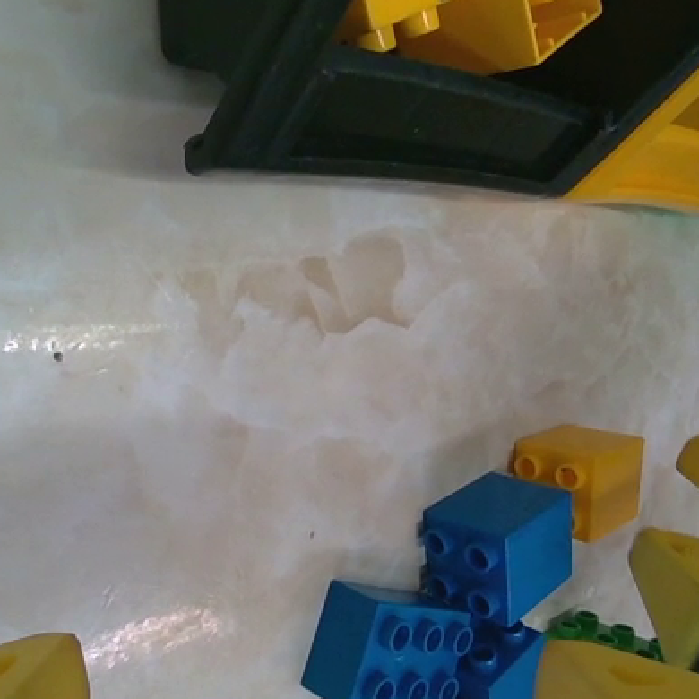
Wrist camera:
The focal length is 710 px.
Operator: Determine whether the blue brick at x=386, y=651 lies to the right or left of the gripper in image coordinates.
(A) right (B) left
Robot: A
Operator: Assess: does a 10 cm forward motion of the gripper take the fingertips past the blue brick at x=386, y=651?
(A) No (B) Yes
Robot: B
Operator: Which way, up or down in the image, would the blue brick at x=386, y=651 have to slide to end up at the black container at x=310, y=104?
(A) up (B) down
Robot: A
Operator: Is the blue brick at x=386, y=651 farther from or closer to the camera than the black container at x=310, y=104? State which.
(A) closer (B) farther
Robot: B
